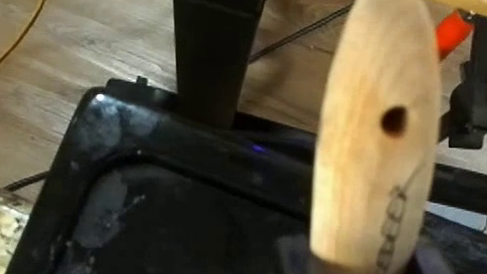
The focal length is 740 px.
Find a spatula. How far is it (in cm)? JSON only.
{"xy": [374, 158], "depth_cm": 14.5}
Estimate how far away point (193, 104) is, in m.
0.953
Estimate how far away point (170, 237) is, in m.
0.354
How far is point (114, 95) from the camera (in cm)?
35.4
